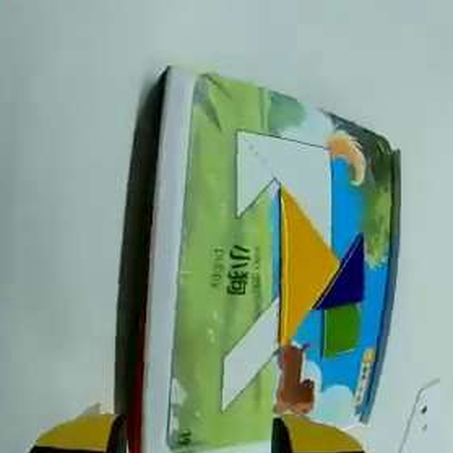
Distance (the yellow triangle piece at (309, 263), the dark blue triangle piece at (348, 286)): 0.036 meters
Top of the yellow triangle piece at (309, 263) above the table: 0.024 meters
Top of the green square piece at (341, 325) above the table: 0.025 meters
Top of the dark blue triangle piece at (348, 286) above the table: 0.025 meters
